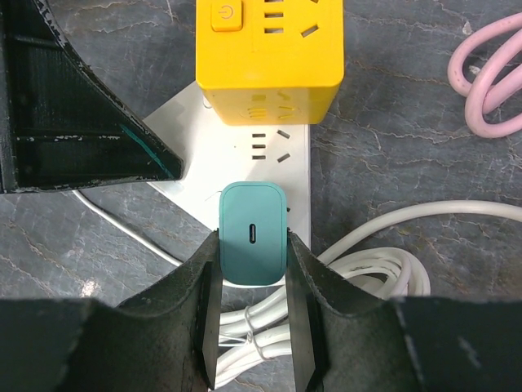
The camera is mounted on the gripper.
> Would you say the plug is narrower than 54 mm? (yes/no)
yes
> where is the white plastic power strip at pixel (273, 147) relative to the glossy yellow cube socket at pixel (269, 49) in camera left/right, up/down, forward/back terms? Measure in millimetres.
4 mm to the right, 30 mm down and 58 mm forward
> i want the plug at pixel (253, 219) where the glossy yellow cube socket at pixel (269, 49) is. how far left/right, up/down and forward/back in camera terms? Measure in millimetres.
7 mm to the right, 67 mm up and 4 mm back
